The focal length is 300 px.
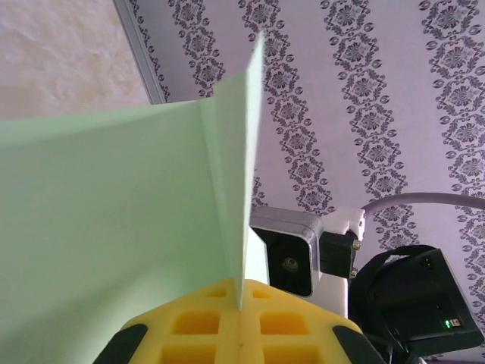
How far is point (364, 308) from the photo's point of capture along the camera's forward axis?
0.20m

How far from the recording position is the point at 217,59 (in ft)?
1.89

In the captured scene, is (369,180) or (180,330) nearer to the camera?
(180,330)

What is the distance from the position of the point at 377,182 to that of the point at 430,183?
8.5cm

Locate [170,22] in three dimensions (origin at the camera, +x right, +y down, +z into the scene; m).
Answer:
(-0.131, -0.318, 0.580)

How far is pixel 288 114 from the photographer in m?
0.56

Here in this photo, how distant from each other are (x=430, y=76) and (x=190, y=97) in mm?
430

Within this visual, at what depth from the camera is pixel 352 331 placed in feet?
0.20

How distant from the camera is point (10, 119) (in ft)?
0.99

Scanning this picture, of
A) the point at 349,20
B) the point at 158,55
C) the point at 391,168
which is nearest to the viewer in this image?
the point at 349,20

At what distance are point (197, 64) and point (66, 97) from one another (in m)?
0.29

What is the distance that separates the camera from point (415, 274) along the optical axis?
0.618 feet

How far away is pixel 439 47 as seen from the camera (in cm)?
45.8

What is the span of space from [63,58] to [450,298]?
0.46 metres

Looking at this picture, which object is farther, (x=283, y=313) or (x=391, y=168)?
(x=391, y=168)

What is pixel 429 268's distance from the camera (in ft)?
0.61

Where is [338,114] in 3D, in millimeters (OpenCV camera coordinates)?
(181, -126, 534)
